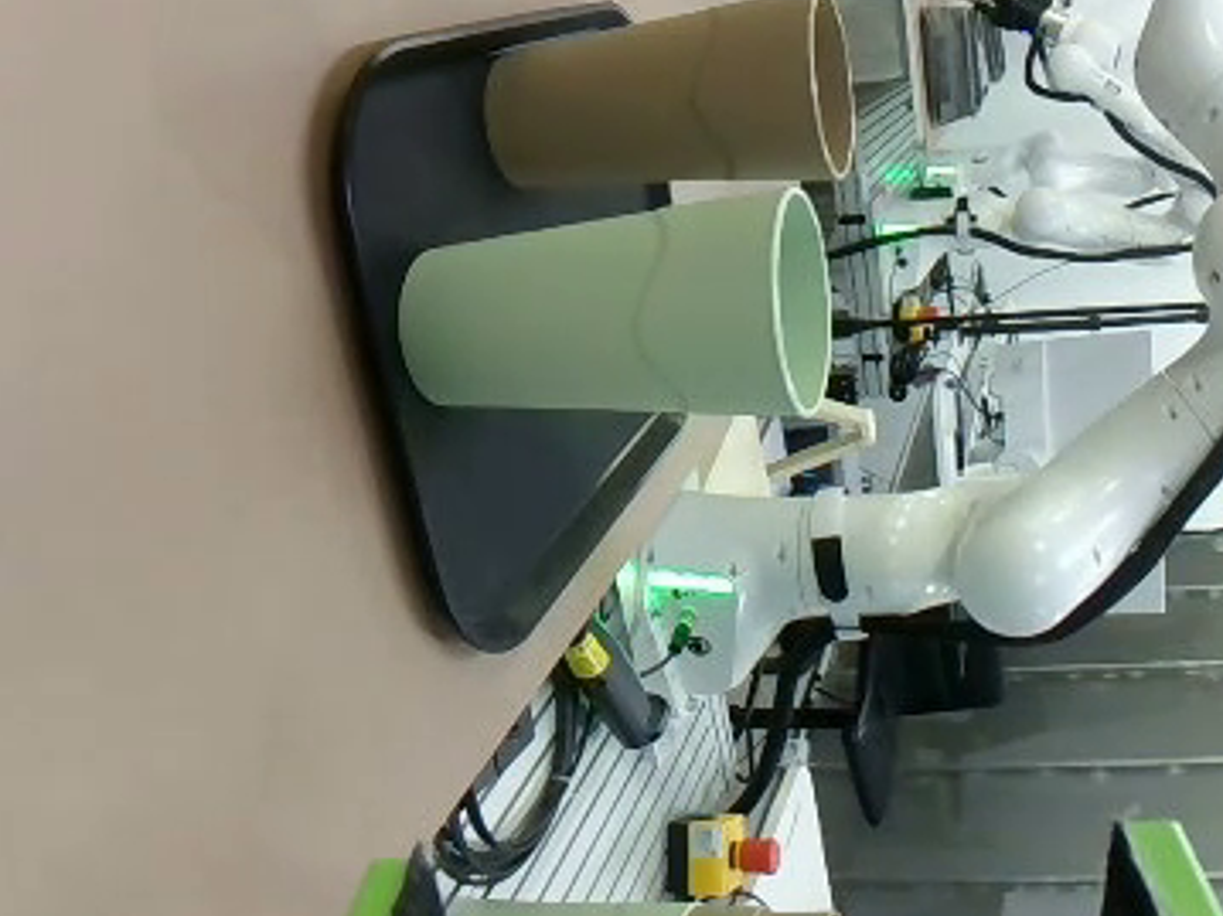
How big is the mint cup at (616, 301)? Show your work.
Physical size: about 16.6 cm
Endpoints: (400, 301), (829, 301)
Apparent size = 829 - 400 = 429 px
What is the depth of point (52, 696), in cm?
28.9
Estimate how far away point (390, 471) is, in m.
0.471
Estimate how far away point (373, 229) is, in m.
0.450
